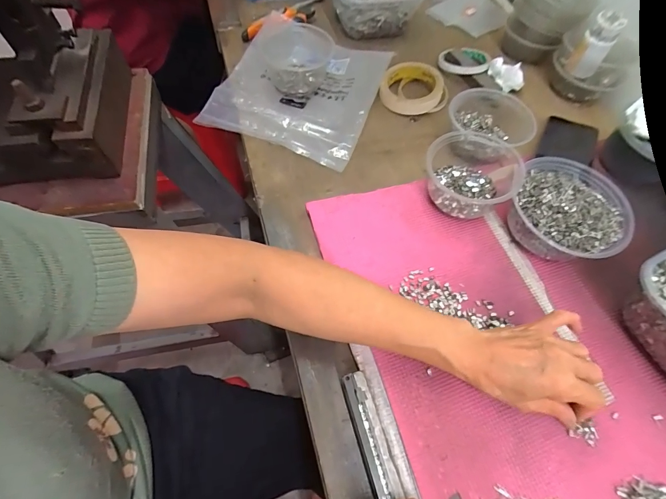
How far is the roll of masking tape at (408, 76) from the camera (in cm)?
55.9
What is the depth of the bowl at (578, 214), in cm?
42.4
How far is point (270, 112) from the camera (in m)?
0.521
